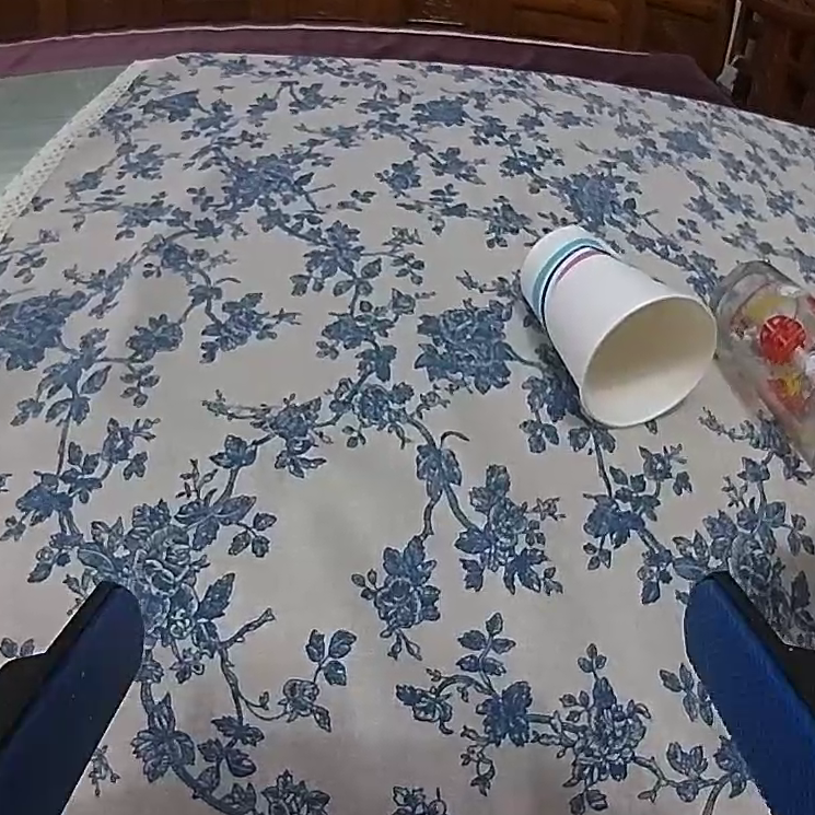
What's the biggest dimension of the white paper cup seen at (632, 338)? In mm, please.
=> 100
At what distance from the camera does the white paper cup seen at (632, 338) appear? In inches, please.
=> 11.1
